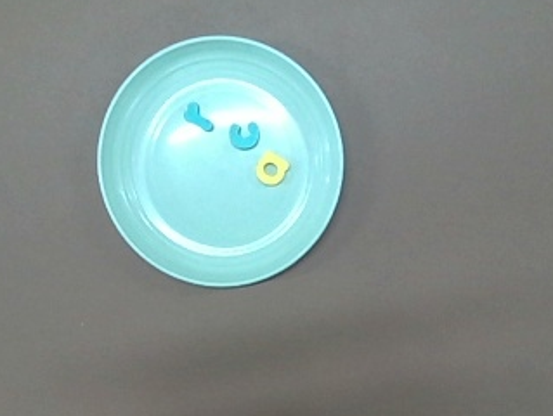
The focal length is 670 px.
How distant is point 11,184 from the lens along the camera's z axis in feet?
1.876

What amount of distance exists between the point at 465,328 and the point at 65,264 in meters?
0.350

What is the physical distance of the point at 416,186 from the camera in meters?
0.569

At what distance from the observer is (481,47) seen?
1.849 ft

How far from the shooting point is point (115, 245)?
57.3 centimetres

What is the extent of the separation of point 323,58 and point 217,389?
294mm

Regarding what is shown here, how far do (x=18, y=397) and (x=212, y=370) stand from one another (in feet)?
0.582

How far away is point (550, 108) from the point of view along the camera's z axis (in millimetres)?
565

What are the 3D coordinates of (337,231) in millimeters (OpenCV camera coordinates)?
(51, 21, 571)

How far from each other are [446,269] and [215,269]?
195 millimetres

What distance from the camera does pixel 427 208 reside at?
0.569m

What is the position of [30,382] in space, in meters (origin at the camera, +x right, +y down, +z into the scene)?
(-0.220, 0.155, 0.579)

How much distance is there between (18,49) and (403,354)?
41.3 centimetres

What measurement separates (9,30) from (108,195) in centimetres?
15.9

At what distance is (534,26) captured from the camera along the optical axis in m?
0.562

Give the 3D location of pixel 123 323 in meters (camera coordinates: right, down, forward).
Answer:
(-0.133, 0.101, 0.576)

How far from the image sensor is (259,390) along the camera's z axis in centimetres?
57.7

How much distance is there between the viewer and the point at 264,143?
22.06 inches
